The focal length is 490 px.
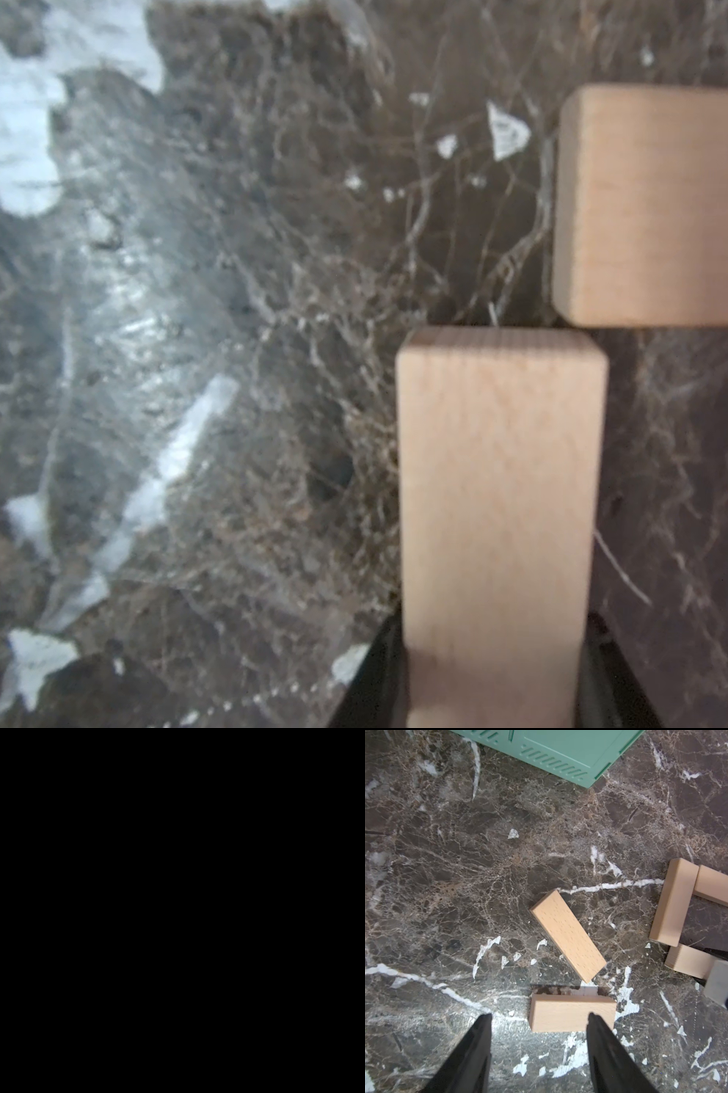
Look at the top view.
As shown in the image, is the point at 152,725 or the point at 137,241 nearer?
the point at 137,241

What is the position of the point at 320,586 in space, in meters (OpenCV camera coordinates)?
(-0.007, 0.039, 0.098)

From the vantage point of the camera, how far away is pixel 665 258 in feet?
0.195

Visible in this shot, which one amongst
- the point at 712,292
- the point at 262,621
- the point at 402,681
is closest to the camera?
the point at 712,292

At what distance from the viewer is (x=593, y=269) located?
0.062 metres

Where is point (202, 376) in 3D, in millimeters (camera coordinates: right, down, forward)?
(-25, 2, 90)

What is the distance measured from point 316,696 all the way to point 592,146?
106 millimetres

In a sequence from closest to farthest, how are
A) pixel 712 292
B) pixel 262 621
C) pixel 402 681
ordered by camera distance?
pixel 712 292 < pixel 402 681 < pixel 262 621

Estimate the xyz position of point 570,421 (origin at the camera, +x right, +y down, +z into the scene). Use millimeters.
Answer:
(29, 8, 64)

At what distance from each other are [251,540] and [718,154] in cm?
9.4

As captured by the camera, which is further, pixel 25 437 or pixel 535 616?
pixel 25 437

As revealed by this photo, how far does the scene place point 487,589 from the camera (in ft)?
0.242

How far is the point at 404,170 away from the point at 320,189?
0.042 feet

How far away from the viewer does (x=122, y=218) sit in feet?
0.278

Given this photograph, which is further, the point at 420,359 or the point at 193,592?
the point at 193,592

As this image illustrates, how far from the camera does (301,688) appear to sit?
104 millimetres

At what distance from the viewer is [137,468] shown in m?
0.096

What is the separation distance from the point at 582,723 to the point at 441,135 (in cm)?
9.0

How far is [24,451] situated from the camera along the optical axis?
0.098m

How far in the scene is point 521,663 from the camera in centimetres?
7.6

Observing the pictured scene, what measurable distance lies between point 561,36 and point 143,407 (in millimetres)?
85

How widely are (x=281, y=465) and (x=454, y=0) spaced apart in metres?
0.073

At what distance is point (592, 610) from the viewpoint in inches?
3.57
